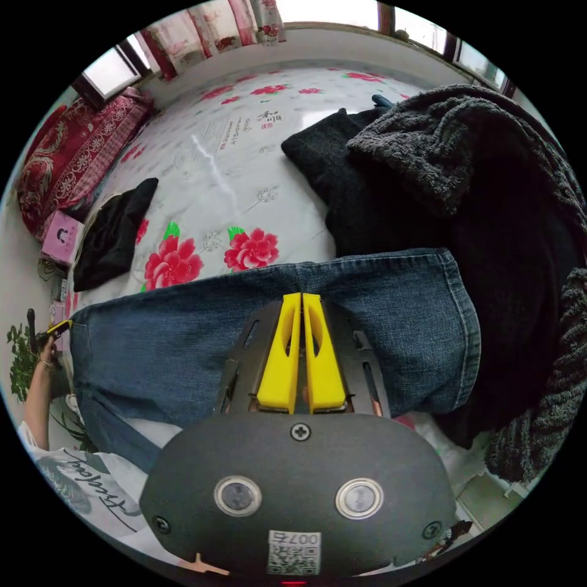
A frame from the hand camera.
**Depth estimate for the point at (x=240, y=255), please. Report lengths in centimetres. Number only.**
27.4

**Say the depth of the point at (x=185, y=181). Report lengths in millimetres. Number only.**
332

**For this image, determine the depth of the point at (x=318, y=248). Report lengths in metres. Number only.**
0.259

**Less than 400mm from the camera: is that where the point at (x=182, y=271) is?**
Yes.

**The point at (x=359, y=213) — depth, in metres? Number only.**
0.227

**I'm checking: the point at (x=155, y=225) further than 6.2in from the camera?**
Yes.

